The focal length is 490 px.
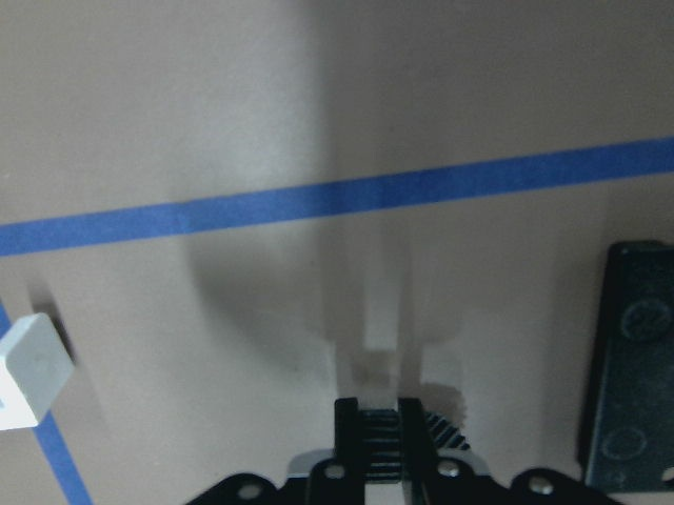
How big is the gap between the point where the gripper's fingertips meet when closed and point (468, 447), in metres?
0.031

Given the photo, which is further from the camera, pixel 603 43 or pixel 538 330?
pixel 538 330

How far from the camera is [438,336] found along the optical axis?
15.5 cm

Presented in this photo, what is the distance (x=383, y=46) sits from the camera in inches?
4.89

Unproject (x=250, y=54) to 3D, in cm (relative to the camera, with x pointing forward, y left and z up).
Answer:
(12.6, 2.3, 5.2)

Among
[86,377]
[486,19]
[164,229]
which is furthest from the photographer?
[86,377]

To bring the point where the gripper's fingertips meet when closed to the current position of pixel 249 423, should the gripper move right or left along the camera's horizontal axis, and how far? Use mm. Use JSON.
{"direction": "left", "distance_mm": 44}

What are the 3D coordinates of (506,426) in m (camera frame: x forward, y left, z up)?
(0.167, -0.057, -0.059)

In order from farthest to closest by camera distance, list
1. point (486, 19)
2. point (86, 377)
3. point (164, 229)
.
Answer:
point (86, 377)
point (164, 229)
point (486, 19)

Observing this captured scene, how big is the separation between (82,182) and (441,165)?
0.335 feet

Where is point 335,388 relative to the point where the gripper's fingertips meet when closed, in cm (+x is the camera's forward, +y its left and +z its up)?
(0.4, 1.4, 1.2)

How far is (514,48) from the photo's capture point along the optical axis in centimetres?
12.4

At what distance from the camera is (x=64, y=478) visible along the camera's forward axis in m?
0.183

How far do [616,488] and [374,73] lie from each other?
0.508 feet

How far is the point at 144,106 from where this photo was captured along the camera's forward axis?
132 mm

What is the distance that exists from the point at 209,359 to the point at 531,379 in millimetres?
106

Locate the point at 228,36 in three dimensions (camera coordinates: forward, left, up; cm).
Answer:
(12.4, 2.8, 5.6)

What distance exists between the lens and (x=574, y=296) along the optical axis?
148mm

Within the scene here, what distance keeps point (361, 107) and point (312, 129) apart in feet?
0.048

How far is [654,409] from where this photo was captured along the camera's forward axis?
0.150 metres

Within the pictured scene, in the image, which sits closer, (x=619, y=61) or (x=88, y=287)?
(x=619, y=61)

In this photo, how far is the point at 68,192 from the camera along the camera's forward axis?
14.1 cm

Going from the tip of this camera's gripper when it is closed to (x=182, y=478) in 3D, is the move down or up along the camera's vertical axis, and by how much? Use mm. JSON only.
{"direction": "down", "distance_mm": 26}

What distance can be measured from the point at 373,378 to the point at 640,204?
95 millimetres

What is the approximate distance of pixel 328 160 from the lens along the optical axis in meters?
0.135

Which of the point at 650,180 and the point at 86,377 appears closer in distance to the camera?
the point at 650,180
